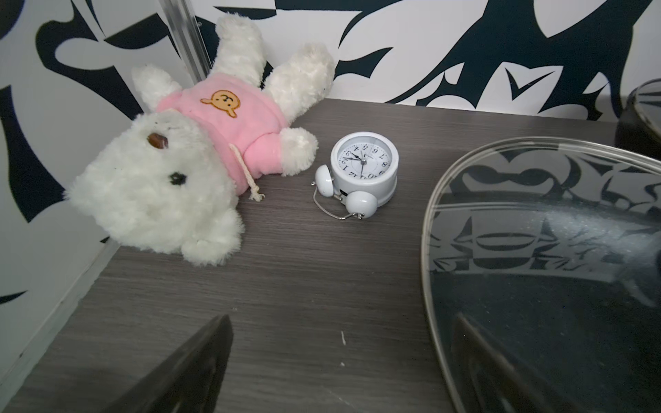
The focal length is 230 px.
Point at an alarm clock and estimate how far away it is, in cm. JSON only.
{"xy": [359, 181], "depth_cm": 24.7}
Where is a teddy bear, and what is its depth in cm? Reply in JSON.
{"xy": [161, 185], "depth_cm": 18.9}
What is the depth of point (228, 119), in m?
0.247
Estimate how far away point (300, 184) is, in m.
0.306
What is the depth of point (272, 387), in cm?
17.7
